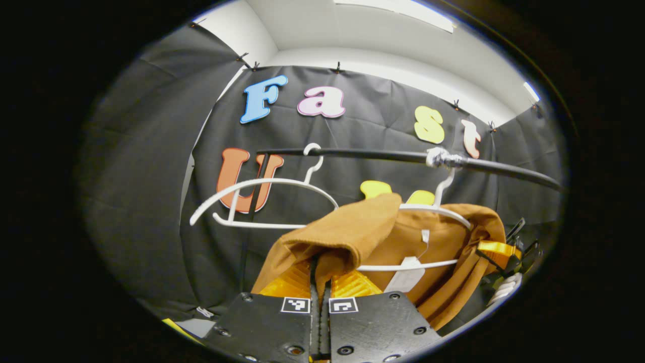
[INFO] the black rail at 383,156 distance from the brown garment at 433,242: 155mm
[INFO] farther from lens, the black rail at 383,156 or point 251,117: point 251,117
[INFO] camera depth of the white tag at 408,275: 164mm
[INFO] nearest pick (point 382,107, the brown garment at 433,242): the brown garment at 433,242
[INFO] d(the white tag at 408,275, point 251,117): 824mm
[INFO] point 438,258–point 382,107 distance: 722mm
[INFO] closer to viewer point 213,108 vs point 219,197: point 219,197
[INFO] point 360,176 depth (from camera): 593mm
